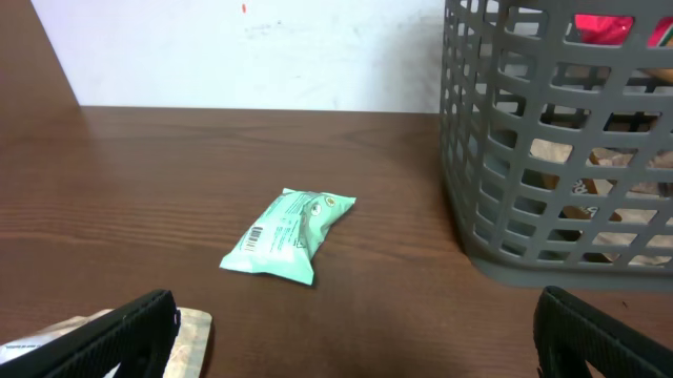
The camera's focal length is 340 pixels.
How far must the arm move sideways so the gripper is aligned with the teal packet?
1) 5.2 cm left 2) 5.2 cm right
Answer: 1
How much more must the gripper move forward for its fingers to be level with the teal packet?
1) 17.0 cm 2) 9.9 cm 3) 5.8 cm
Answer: 1
